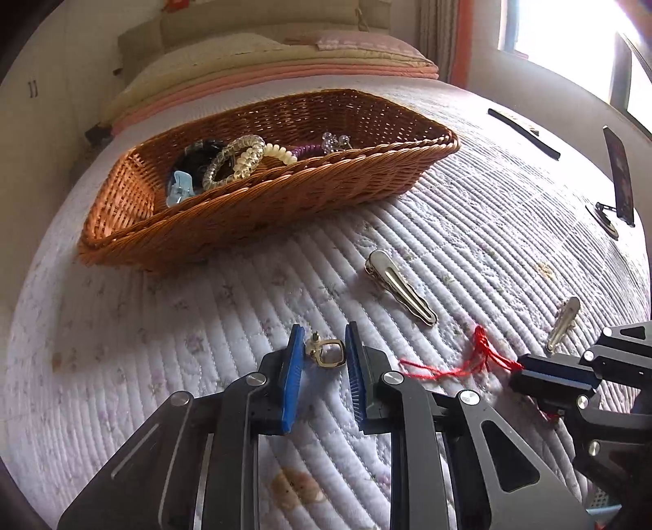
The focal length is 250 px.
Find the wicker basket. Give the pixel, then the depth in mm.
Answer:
[285,204], 147 mm

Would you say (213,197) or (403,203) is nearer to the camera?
(213,197)

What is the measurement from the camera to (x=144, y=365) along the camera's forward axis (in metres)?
0.113

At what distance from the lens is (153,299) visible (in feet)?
0.472

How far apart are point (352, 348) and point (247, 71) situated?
113.0cm

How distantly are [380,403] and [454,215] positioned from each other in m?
0.179

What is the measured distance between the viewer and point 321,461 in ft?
0.290

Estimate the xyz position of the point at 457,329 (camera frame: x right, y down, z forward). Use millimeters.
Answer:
(76, 34, 129)

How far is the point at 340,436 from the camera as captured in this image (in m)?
0.096

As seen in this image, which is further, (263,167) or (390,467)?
(263,167)

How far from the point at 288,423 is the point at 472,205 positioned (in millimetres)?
234

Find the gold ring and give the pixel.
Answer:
(326, 353)

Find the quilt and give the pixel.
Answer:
(204, 318)

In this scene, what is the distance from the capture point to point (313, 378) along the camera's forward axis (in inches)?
4.53

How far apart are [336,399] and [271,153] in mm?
166

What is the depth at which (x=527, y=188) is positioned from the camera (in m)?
0.239

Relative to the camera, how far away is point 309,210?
0.171 meters

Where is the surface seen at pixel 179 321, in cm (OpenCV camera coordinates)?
(-9.1, 3.1, 13.4)

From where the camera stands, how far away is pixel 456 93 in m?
0.780

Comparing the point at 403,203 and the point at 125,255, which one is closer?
the point at 125,255
